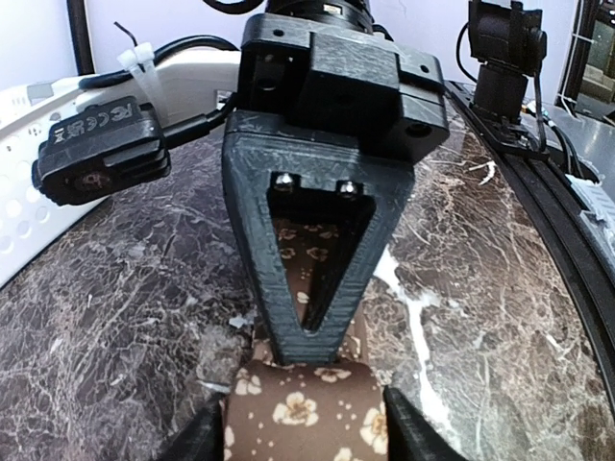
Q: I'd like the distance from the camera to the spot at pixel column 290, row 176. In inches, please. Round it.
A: 4 inches
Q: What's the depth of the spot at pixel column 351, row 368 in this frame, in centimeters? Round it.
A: 8 centimeters
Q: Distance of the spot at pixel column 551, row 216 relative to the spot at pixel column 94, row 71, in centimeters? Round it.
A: 85 centimeters
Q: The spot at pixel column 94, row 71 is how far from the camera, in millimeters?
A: 599 millimeters
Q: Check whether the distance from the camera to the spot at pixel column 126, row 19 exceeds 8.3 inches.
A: Yes
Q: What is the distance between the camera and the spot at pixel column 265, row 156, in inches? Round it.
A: 4 inches
